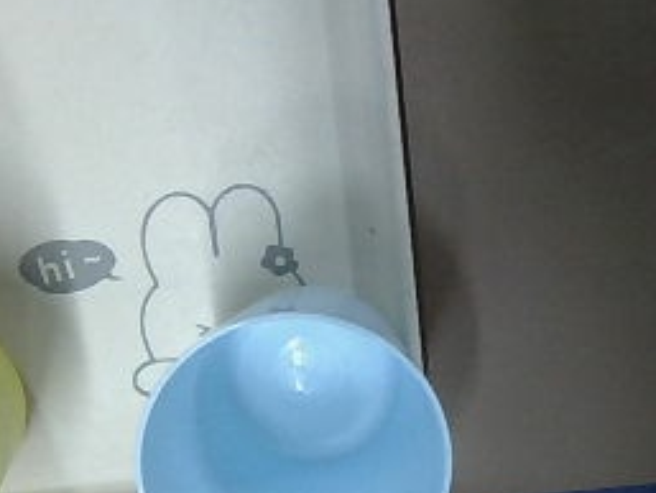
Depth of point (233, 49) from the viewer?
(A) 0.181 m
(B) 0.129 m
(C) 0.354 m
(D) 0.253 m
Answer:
C
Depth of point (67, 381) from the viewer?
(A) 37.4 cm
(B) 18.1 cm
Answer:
A
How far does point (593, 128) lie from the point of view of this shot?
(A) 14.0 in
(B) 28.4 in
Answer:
A
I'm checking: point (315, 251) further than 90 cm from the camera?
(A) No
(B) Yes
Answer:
A
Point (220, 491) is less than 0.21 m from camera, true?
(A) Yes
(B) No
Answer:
B
